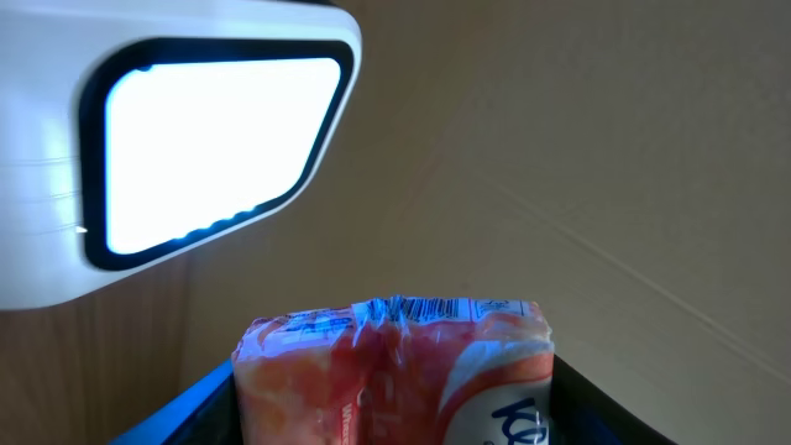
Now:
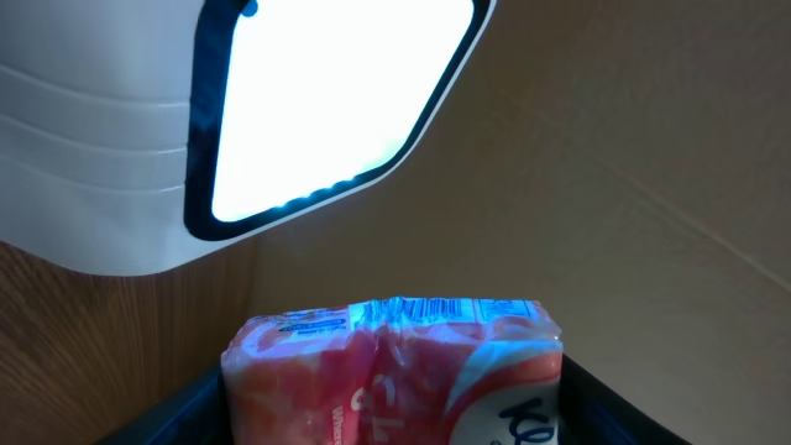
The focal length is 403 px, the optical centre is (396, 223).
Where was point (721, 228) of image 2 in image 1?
[591, 234]
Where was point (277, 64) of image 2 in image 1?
[155, 125]
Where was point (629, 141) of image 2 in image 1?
[509, 164]
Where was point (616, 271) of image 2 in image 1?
[516, 276]
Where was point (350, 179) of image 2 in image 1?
[250, 210]
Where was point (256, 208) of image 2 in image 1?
[156, 240]
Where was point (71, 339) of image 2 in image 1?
out of view
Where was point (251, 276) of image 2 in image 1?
[186, 303]
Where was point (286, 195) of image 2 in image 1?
[185, 227]
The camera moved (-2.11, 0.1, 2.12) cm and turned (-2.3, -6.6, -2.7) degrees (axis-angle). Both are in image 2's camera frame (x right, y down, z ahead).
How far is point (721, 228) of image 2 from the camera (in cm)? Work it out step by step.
Same point in image 1: (591, 234)
Lens distortion: small
Without the rotation = (591, 234) rotated by (2.3, 6.6, 2.7) degrees = (651, 229)
Shift in x = 651 - 721 = -70 px
Pixels from centre = 651 - 396 = 255 px
Depth = (focal length * move right - pixels from centre * move ahead) / shift = (403 * (-2.11) - 255 * 2.12) / (-70) = (-850.33 - 540.6) / (-70) = -1390.93 / (-70) = 19.9 cm
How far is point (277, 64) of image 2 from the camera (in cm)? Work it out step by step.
Same point in image 1: (155, 125)
Lens distortion: small
Without the rotation = (155, 125) rotated by (2.3, 6.6, 2.7) degrees = (217, 104)
Shift in x = 217 - 277 = -60 px
Pixels from centre = 217 - 396 = -179 px
Depth = (focal length * move right - pixels from centre * move ahead) / shift = (403 * (-2.11) - (-179) * 2.12) / (-60) = (-850.33 - (-379.48)) / (-60) = -470.85 / (-60) = 7.8 cm
